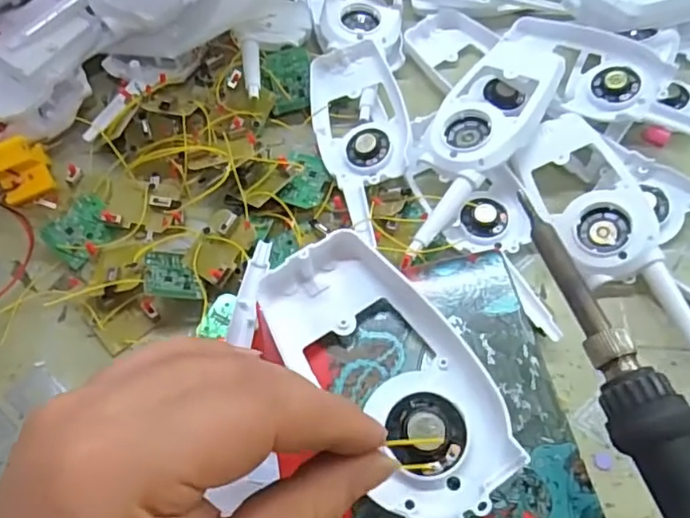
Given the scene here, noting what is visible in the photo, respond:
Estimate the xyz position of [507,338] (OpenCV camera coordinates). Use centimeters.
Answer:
(6.4, 3.1, 23.2)

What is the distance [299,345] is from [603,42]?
1.003 feet

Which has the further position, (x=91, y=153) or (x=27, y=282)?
(x=91, y=153)

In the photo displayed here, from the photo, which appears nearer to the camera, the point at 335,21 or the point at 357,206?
the point at 357,206

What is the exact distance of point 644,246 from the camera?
0.33 m

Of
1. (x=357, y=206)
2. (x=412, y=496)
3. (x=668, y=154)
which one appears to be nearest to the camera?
(x=412, y=496)

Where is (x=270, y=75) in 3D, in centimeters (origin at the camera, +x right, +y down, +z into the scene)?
(-5.2, -12.8, 41.2)

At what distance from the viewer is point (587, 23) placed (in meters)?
0.41

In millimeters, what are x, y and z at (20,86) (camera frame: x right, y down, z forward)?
(-226, -120, 411)

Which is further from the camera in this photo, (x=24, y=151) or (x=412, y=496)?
(x=24, y=151)

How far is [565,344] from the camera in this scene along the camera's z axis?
324 mm

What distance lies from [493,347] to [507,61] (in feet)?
0.74

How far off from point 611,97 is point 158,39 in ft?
1.01

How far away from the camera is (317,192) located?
37.0 centimetres

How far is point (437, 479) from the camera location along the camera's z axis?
0.663 feet

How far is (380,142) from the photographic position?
370mm

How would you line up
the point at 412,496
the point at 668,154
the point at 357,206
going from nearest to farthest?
1. the point at 412,496
2. the point at 357,206
3. the point at 668,154

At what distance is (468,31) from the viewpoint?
0.44 metres

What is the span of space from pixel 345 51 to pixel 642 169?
8.14 inches

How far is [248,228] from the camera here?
350mm

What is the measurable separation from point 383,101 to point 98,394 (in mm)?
311

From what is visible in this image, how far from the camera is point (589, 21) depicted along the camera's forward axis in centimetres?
40.7

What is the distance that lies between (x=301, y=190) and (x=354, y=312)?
0.15m
